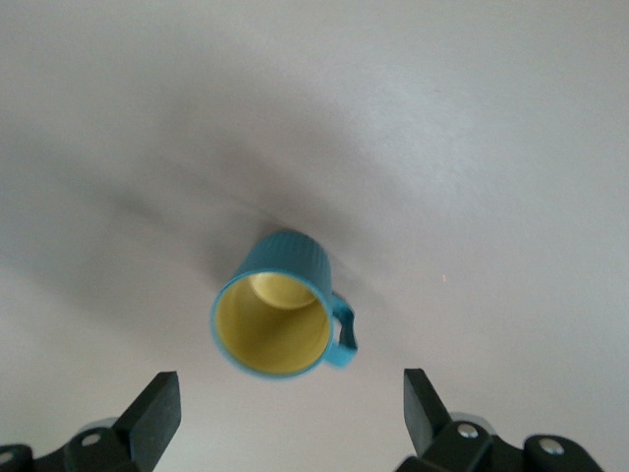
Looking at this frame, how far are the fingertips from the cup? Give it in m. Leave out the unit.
0.171

